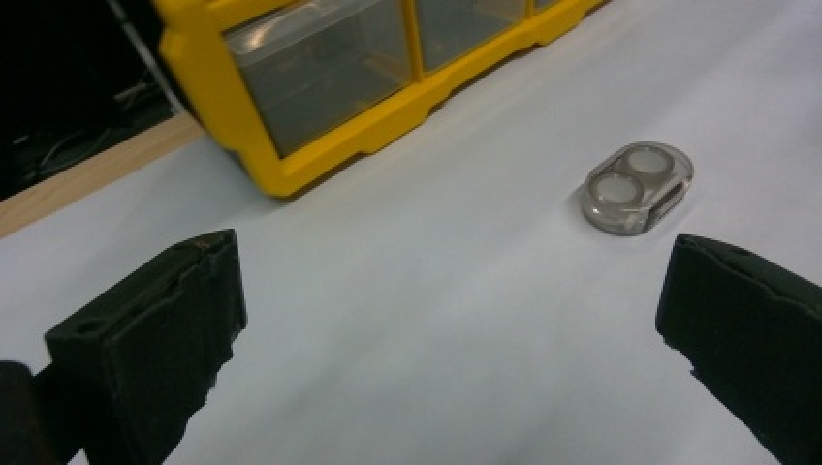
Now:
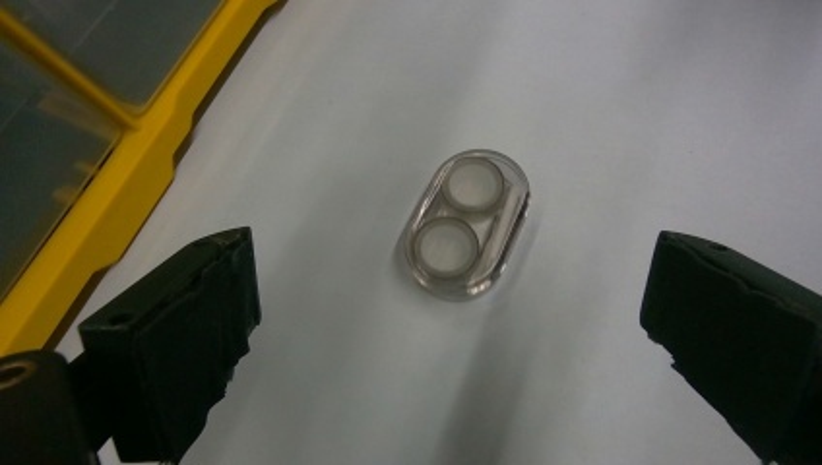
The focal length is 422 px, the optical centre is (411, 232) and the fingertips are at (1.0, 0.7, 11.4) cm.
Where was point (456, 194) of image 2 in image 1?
[633, 163]
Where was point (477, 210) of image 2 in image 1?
[647, 175]
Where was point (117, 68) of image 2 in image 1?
[432, 43]
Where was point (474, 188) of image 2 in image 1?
[647, 163]
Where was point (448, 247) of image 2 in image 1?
[619, 188]
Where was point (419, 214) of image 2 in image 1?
[602, 167]
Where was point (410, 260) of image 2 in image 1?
[587, 190]
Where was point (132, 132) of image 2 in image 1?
[417, 83]
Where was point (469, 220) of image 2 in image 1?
[639, 178]
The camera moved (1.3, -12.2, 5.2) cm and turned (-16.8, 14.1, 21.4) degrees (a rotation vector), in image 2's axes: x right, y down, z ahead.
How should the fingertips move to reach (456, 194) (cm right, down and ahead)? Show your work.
Same point in image 1: (633, 163)
Lens distortion: small
With the camera's turn undone = (633, 163) rotated by (16.8, -14.1, -21.4) degrees = (469, -23)
Disparity in y = -23 - 194 = -217 px
Pixels from centre = -23 - 232 = -255 px
Depth = (focal length * move down - pixels from centre * move ahead) / disparity = (422 * (-12.2) - (-255) * 5.2) / (-217) = (-5148.4 - (-1326)) / (-217) = -3822.4 / (-217) = 17.6 cm
Right of the camera = (x - centre x) * depth / focal length = (456 - 411) * 17.6 / 422 = 1.9 cm
Down from the camera = (y - centre y) * depth / focal length = (194 - 232) * 17.6 / 422 = -1.6 cm
From the fingertips = (right, down, depth) - fingertips = (1.9, -1.6, 17.6) - (1.0, 0.7, 11.4) = (0.9, -2.3, 6.2) cm
Between the fingers? no
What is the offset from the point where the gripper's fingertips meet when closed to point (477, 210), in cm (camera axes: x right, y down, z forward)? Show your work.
Same point in image 1: (647, 175)
Lens distortion: small
With the camera's turn undone = (647, 175) rotated by (16.8, -14.1, -21.4) degrees = (485, -13)
Disparity in y = -13 - 210 = -223 px
Pixels from centre = -13 - 232 = -245 px
Depth = (focal length * move down - pixels from centre * move ahead) / disparity = (422 * (-12.2) - (-245) * 5.2) / (-223) = (-5148.4 - (-1274)) / (-223) = -3874.4 / (-223) = 17.4 cm
Right of the camera = (x - centre x) * depth / focal length = (477 - 411) * 17.4 / 422 = 2.7 cm
Down from the camera = (y - centre y) * depth / focal length = (210 - 232) * 17.4 / 422 = -0.9 cm
From the fingertips = (right, down, depth) - fingertips = (2.7, -0.9, 17.4) - (1.0, 0.7, 11.4) = (1.7, -1.6, 6.0) cm
Between the fingers? no
